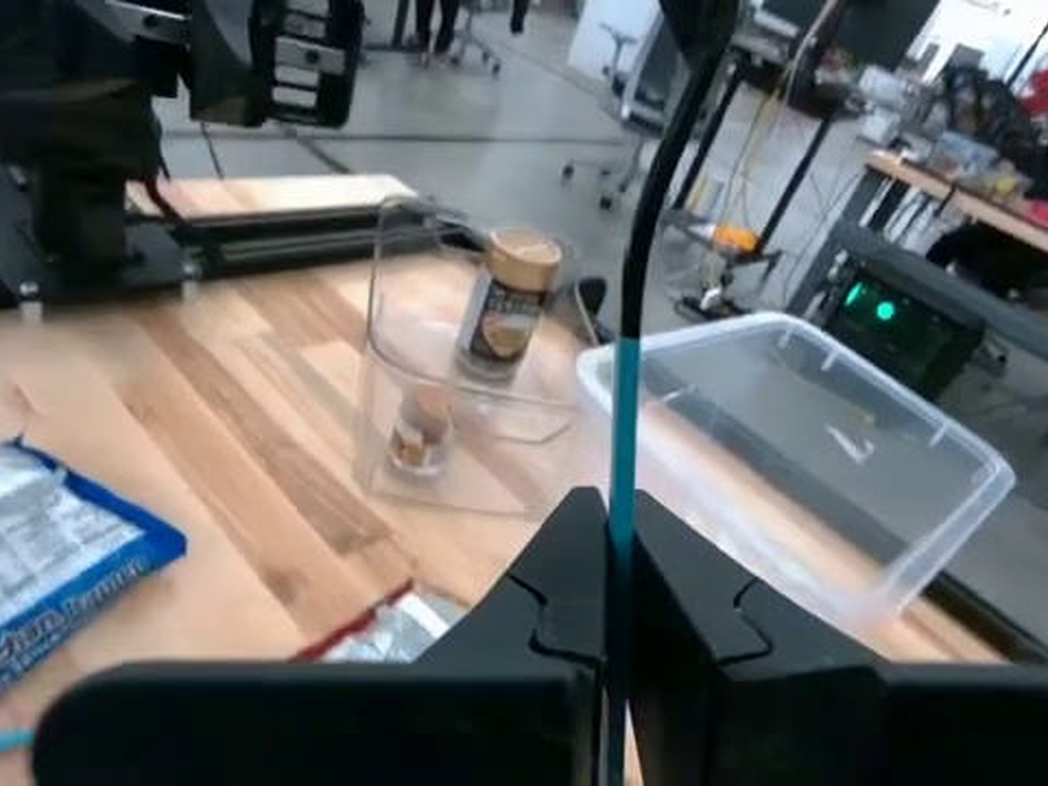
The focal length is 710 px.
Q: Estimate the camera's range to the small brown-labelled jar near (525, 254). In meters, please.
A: 0.547m.
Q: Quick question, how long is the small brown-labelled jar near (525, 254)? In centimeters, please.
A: 12.4cm.
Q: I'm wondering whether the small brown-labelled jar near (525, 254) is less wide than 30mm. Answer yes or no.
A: No.
